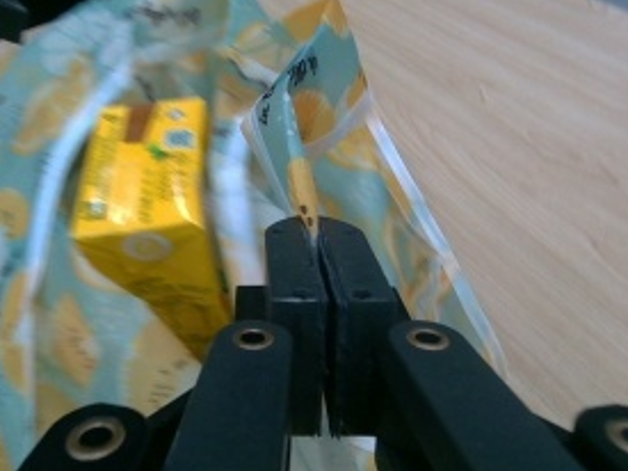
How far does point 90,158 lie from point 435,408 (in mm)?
143

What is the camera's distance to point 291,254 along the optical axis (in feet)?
0.314

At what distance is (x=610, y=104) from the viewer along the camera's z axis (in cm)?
35.5

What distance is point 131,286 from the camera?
0.540ft

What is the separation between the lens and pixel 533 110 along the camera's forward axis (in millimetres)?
349

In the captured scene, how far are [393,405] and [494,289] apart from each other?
20.1cm

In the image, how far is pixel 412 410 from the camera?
0.064m

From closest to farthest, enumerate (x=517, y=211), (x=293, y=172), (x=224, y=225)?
(x=293, y=172)
(x=224, y=225)
(x=517, y=211)

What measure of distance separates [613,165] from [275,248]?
291 mm

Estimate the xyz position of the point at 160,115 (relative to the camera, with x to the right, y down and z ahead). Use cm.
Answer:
(-5.5, -4.3, 17.3)

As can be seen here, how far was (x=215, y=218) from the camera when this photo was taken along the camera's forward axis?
15.2cm

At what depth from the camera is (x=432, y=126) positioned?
0.337 metres

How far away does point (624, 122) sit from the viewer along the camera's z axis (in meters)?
0.342

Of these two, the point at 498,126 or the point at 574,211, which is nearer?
the point at 574,211

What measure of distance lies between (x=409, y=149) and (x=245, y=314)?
0.823ft

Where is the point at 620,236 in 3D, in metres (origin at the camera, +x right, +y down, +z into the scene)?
(0.163, 0.000, 0.282)

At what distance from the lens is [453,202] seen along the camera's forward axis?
11.64 inches

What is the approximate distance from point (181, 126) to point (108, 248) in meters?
0.050

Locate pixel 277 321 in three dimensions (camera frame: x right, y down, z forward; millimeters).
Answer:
(-6, 14, 82)

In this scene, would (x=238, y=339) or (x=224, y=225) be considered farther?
(x=224, y=225)

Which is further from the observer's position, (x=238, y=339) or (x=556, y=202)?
(x=556, y=202)

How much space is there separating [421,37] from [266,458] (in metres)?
0.410

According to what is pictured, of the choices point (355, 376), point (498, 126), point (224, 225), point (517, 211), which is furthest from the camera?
point (498, 126)
